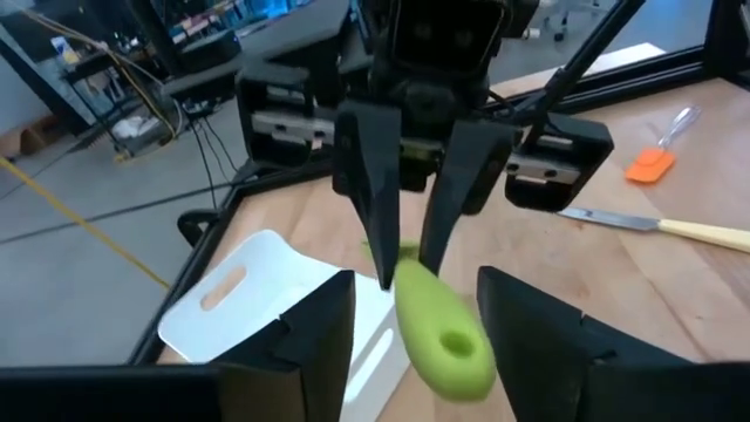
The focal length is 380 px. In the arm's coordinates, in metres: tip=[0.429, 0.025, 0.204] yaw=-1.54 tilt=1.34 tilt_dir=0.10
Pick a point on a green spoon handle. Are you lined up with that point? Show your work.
Green spoon handle: at (441, 334)
Going straight down, the gripper lands at: (413, 280)
Error right in the picture ~ 0.007 m
Error up in the picture ~ -0.031 m
Picture right, in the arm's axes = (cos(yaw), sin(yaw)) = (cos(-1.54), sin(-1.54)) = (0.031, -1.000)
Picture up, in the arm's axes = (-sin(yaw), cos(yaw)) = (1.000, 0.031)
Move = error right * picture right + error up * picture up = 0.007 * (0.031, -1.000) + (-0.031) * (1.000, 0.031) = (-0.031, -0.008) m
Target = tip + move = (0.429, 0.025) + (-0.031, -0.008) = (0.398, 0.017) m
Length of the move = sqrt((-0.031)**2 + (-0.008)**2) = 0.032 m
Lined up (within 0.02 m)? 0.032 >= 0.02, so no
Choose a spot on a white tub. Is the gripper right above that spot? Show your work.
White tub: at (264, 300)
Going straight down, the gripper lands at: (413, 280)
Error right in the picture ~ -0.199 m
Error up in the picture ~ 0.212 m, ignoring height (the point only appears below the landing spot because of the viewpoint)
Picture right, in the arm's axes = (cos(yaw), sin(yaw)) = (cos(-1.54), sin(-1.54)) = (0.031, -1.000)
Picture up, in the arm's axes = (-sin(yaw), cos(yaw)) = (1.000, 0.031)
Move = error right * picture right + error up * picture up = -0.199 * (0.031, -1.000) + 0.212 * (1.000, 0.031) = (0.206, 0.206) m
Target = tip + move = (0.429, 0.025) + (0.206, 0.206) = (0.635, 0.231) m
Length of the move = sqrt(0.206**2 + 0.206**2) = 0.291 m
Lined up (within 0.02 m)? 0.291 >= 0.02, so no
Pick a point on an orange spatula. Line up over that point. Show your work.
Orange spatula: at (652, 158)
Going straight down, the gripper lands at: (413, 280)
Error right in the picture ~ 0.246 m
Error up in the picture ~ 0.297 m
Picture right, in the arm's axes = (cos(yaw), sin(yaw)) = (cos(-1.54), sin(-1.54)) = (0.031, -1.000)
Picture up, in the arm's axes = (-sin(yaw), cos(yaw)) = (1.000, 0.031)
Move = error right * picture right + error up * picture up = 0.246 * (0.031, -1.000) + 0.297 * (1.000, 0.031) = (0.305, -0.237) m
Target = tip + move = (0.429, 0.025) + (0.305, -0.237) = (0.734, -0.212) m
Length of the move = sqrt(0.305**2 + (-0.237)**2) = 0.386 m
Already lined up (within 0.02 m)? 0.386 >= 0.02, so no
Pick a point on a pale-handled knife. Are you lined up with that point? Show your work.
Pale-handled knife: at (656, 225)
Going straight down, the gripper lands at: (413, 280)
Error right in the picture ~ 0.196 m
Error up in the picture ~ 0.199 m
Picture right, in the arm's axes = (cos(yaw), sin(yaw)) = (cos(-1.54), sin(-1.54)) = (0.031, -1.000)
Picture up, in the arm's axes = (-sin(yaw), cos(yaw)) = (1.000, 0.031)
Move = error right * picture right + error up * picture up = 0.196 * (0.031, -1.000) + 0.199 * (1.000, 0.031) = (0.205, -0.190) m
Target = tip + move = (0.429, 0.025) + (0.205, -0.190) = (0.634, -0.165) m
Length of the move = sqrt(0.205**2 + (-0.190)**2) = 0.280 m
Lined up (within 0.02 m)? 0.280 >= 0.02, so no
